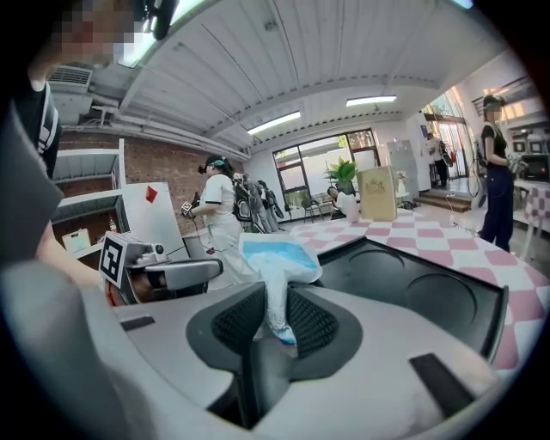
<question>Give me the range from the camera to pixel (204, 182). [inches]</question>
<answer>Close to 108.6 in.</answer>
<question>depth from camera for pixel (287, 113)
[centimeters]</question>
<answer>Depth: 272.0 cm.</answer>
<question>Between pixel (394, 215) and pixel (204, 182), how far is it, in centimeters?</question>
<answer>327.2 cm</answer>
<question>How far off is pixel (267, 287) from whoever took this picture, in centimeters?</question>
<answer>That's 9.8 cm.</answer>
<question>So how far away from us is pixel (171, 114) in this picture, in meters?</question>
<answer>About 1.606 m from the camera.</answer>
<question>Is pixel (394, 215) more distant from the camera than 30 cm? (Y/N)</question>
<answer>Y</answer>
